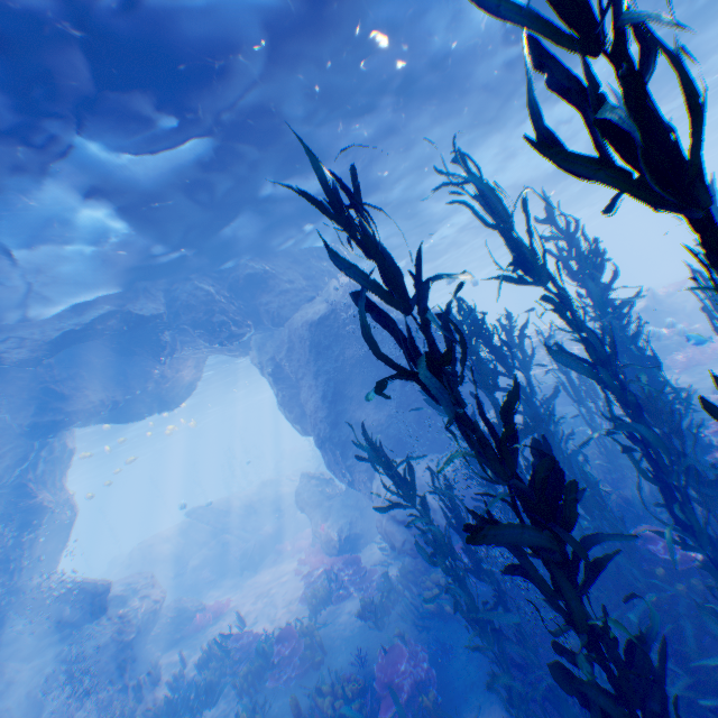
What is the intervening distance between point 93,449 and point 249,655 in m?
34.7

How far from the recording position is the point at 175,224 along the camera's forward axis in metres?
10.3

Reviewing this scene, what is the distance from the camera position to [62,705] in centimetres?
1070

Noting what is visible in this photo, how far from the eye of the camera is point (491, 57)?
33.2ft

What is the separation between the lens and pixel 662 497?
4949 millimetres

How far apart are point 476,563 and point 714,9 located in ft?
70.2

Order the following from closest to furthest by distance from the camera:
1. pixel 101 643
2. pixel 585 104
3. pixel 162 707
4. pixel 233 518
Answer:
pixel 585 104
pixel 162 707
pixel 101 643
pixel 233 518

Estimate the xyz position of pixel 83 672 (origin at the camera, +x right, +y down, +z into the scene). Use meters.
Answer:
(-8.97, 10.22, 11.70)

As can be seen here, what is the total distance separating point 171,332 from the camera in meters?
12.9

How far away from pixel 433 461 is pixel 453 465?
119 centimetres

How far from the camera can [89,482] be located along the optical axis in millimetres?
65000

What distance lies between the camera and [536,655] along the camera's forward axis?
243 inches

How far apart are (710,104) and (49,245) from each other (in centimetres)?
4030

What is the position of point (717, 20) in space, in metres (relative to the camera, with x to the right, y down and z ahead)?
(14.41, -13.60, 14.44)

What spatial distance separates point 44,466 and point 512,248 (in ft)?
62.3

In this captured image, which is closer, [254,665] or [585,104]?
[585,104]

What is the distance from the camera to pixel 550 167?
21.8 metres

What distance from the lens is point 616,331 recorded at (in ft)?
24.5

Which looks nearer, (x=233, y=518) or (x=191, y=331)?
(x=191, y=331)

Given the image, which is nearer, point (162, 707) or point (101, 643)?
point (162, 707)

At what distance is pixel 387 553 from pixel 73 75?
48.9 ft

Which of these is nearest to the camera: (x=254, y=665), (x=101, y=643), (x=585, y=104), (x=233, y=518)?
(x=585, y=104)

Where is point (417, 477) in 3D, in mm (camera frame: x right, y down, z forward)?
(1879, 3776, 11453)
